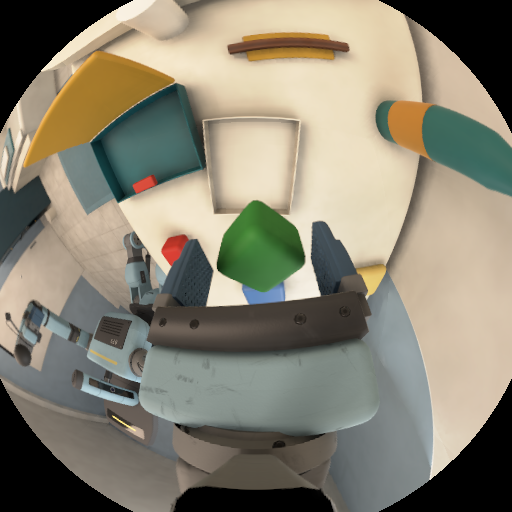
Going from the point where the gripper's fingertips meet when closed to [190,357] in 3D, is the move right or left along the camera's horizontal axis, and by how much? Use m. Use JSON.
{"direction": "left", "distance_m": 0.026}

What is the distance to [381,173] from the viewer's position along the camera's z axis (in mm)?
259

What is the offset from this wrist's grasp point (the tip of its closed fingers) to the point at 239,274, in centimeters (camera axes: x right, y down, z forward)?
(-1.4, 2.1, 0.8)

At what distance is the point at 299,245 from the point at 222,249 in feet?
0.212

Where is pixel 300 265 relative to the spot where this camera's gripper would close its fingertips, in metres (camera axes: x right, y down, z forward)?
(0.035, 0.013, 0.002)

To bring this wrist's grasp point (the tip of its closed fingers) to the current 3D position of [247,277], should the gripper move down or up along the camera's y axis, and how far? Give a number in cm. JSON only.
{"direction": "down", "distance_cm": 2.3}

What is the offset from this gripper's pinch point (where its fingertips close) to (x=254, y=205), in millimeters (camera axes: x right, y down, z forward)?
(-2, -36, 6)

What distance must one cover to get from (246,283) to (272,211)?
6.7cm

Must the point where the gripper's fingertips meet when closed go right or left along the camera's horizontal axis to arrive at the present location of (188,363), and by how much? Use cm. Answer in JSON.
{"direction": "left", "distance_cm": 2.6}

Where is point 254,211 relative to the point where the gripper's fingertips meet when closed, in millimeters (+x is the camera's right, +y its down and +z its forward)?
(-2, -29, -2)

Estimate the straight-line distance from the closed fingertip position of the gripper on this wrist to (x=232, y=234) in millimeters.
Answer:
24

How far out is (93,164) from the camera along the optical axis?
895 mm

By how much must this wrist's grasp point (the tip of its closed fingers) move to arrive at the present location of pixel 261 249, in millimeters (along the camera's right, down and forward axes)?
(3, 1, -12)

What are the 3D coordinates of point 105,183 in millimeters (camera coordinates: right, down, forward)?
(-1407, -678, 1055)

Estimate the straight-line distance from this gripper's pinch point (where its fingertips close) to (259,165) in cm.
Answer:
20.7

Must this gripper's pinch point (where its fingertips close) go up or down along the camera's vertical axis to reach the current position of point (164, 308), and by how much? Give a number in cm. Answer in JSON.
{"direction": "down", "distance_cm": 3.1}

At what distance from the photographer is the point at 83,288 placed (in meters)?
1.969

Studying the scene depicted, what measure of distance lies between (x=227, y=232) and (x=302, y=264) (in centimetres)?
7.4

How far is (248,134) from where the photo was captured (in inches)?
9.10

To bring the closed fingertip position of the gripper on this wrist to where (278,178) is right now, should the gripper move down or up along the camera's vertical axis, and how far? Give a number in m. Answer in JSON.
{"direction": "up", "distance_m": 0.135}
